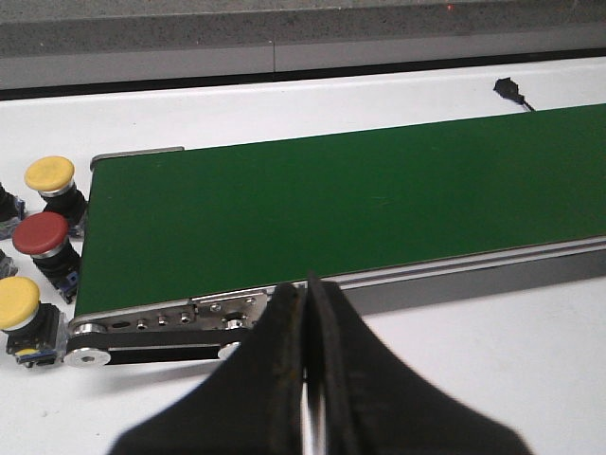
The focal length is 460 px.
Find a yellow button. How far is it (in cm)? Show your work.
Position in the image: (51, 172)
Endpoints: (25, 173), (73, 173)
Size in pixels = 73 - 25 = 48 px
Actual size ~ 3.8 cm
Distance from the camera = focal length * actual size / size in pixels = 460 * 3.8 / 48 = 36.4 cm
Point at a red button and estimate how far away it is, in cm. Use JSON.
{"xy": [41, 232], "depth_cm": 34.6}
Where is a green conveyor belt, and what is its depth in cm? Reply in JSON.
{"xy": [204, 222], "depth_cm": 36.5}
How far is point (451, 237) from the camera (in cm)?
36.2
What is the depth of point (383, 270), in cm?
34.4
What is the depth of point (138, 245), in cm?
34.9
